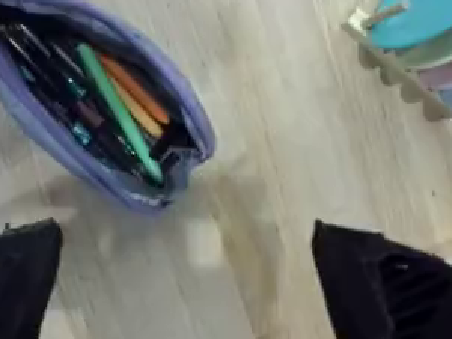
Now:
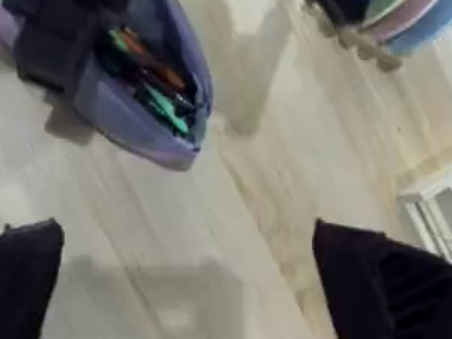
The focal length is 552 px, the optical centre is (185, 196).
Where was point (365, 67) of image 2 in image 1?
[407, 110]
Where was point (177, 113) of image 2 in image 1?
[150, 155]
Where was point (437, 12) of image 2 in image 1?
out of view
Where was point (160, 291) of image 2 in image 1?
out of view
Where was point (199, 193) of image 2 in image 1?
[175, 243]
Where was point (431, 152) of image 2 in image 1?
out of view
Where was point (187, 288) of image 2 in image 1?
out of view
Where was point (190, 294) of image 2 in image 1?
out of view
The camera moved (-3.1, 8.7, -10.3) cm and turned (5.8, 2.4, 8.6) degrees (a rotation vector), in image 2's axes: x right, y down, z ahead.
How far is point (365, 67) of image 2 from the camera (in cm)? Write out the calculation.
In image 1: (407, 110)
Lens distortion: small
Corrected for the turn = (407, 110) rotated by (-5.8, -2.4, -8.6) degrees = (367, 138)
Parallax in y = 138 - 67 = 71 px
Pixels from centre = 138 - 196 = -58 px
Depth = (focal length * move down - pixels from centre * move ahead) / parallax = (552 * 8.7 - (-58) * (-10.3)) / 71 = (4802.4 - 597.4) / 71 = 4205 / 71 = 59.2 cm
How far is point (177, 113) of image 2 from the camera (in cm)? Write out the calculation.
In image 1: (150, 155)
Lens distortion: small
Corrected for the turn = (150, 155) rotated by (-5.8, -2.4, -8.6) degrees = (125, 218)
Parallax in y = 218 - 113 = 105 px
Pixels from centre = 218 - 196 = 22 px
Depth = (focal length * move down - pixels from centre * move ahead) / parallax = (552 * 8.7 - 22 * (-10.3)) / 105 = (4802.4 - (-226.6)) / 105 = 5029 / 105 = 47.9 cm
